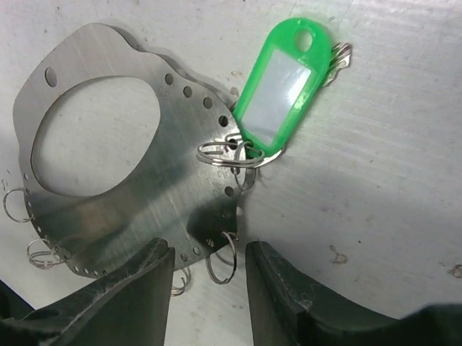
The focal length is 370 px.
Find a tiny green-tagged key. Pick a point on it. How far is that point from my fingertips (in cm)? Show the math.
Where the fingertips would meet: at (208, 245), depth ≈ 14.9 cm
Tiny green-tagged key: at (298, 63), depth ≈ 11.3 cm
Forward = object depth − fingertip depth = 11.3 − 14.9 = -3.6 cm
Right of the fingertips ≈ 2.9 cm
Down from the fingertips ≈ -6.1 cm
Straight-line distance = √(forward² + right² + down²) = √((-3.6)² + 2.9² + (-6.1)²) = 7.7 cm
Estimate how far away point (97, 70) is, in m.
0.165
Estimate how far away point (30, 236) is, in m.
0.261
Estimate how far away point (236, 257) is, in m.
0.160
